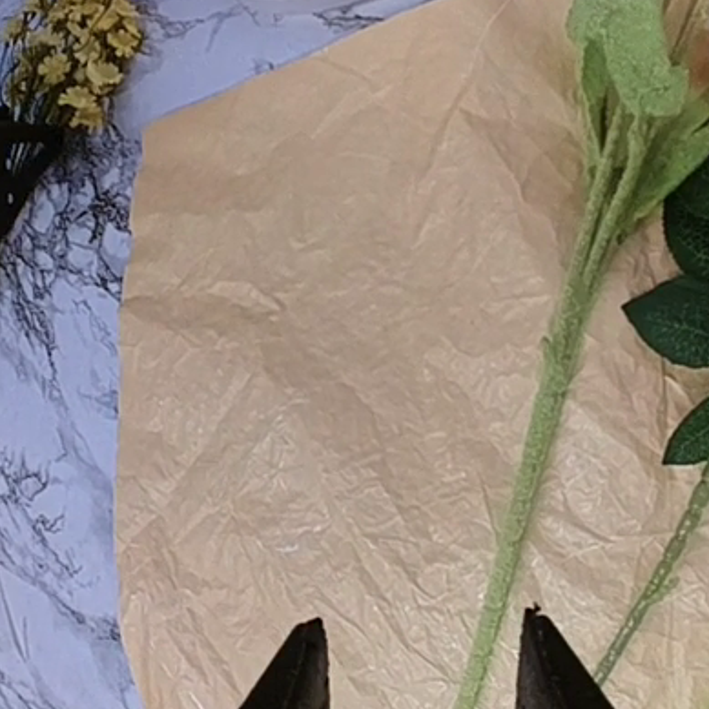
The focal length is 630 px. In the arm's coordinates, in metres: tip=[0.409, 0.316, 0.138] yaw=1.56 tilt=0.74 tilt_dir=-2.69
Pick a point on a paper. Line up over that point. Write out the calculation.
Paper: pixel (354, 219)
Where the gripper would land: (553, 545)
Offset right in the image: about -0.075 m
Offset up in the image: about 0.127 m
Image right, in the arm's axes = (cos(yaw), sin(yaw)) = (cos(1.56), sin(1.56)) = (0.011, 1.000)
Image up, in the arm's axes = (-sin(yaw), cos(yaw)) = (-1.000, 0.011)
Move = offset right * image right + offset up * image up = -0.075 * (0.011, 1.000) + 0.127 * (-1.000, 0.011) = (-0.128, -0.074) m
Target = tip + move = (0.409, 0.316) + (-0.128, -0.074) = (0.281, 0.242) m
Distance to move = sqrt((-0.128)^2 + (-0.074)^2) = 0.148 m
Lined up already (within 0.02 m)? 0.148 >= 0.02, so no
